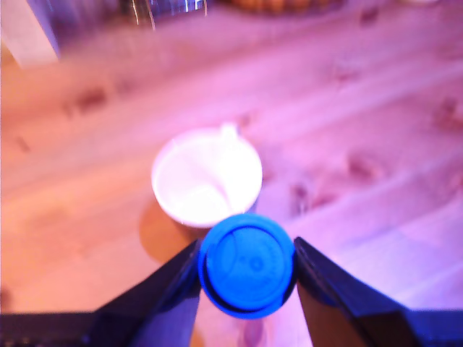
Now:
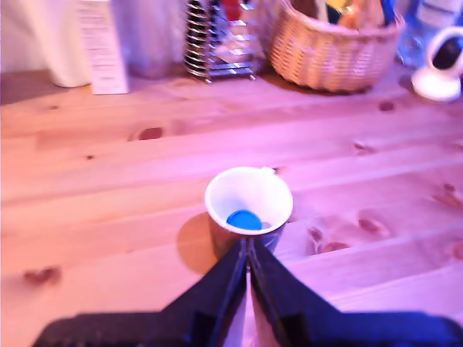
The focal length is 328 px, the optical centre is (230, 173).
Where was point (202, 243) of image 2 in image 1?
[167, 226]
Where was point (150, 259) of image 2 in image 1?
[107, 257]
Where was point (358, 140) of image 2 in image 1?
[339, 66]
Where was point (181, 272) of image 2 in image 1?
[146, 266]
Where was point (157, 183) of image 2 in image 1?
[107, 163]
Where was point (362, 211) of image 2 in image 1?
[352, 151]
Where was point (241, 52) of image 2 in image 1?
out of view
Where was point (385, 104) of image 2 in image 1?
[366, 17]
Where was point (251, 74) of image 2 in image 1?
[204, 10]
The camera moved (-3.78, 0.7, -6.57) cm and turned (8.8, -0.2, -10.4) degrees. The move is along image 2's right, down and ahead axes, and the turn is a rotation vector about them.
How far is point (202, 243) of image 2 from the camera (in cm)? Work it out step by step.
In image 1: (167, 226)
Lens distortion: small
With the camera's turn undone = (167, 226) rotated by (-8.8, 0.2, 10.4) degrees = (153, 266)
Shift in x = 153 - 202 = -49 px
Pixels from centre = 153 - 230 = -77 px
Depth = (focal length * move right - pixels from centre * move ahead) / shift = (328 * (-3.78) - (-77) * (-6.57)) / (-49) = (-1239.84 - 505.89) / (-49) = -1745.73 / (-49) = 35.6 cm
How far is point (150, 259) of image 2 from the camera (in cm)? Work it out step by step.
In image 1: (107, 257)
Lens distortion: small
With the camera's turn undone = (107, 257) rotated by (-8.8, 0.2, 10.4) degrees = (84, 288)
Shift in x = 84 - 150 = -66 px
Pixels from centre = 84 - 230 = -146 px
Depth = (focal length * move right - pixels from centre * move ahead) / shift = (328 * (-3.78) - (-146) * (-6.57)) / (-66) = (-1239.84 - 959.22) / (-66) = -2199.06 / (-66) = 33.3 cm
